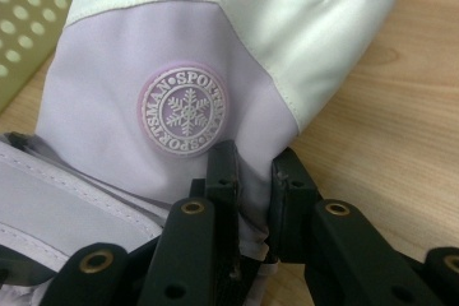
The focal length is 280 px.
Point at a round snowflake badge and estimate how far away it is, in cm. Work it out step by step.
Pixel: (185, 116)
Opposite edges: (183, 66), (183, 154)
Size in the image = 154 - 66 = 88 px
Actual size: about 2.8 cm
Distance = focal length * actual size / size in the image = 280 * 2.8 / 88 = 8.9 cm
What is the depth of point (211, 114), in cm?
9.1
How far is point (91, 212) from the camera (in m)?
0.088
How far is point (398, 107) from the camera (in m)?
0.147
